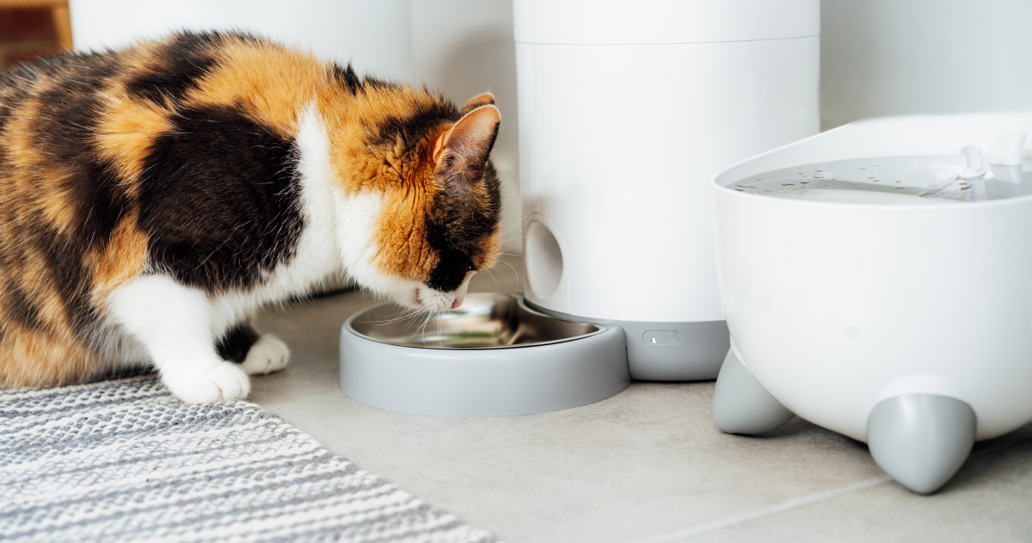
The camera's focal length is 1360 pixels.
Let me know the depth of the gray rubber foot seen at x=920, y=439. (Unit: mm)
580 mm
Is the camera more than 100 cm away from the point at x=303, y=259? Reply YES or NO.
NO
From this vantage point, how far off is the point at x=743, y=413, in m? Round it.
0.65 m
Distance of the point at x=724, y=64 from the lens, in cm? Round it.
71 cm
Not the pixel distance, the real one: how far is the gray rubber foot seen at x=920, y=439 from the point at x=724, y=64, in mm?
231 mm
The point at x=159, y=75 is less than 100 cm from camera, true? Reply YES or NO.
YES
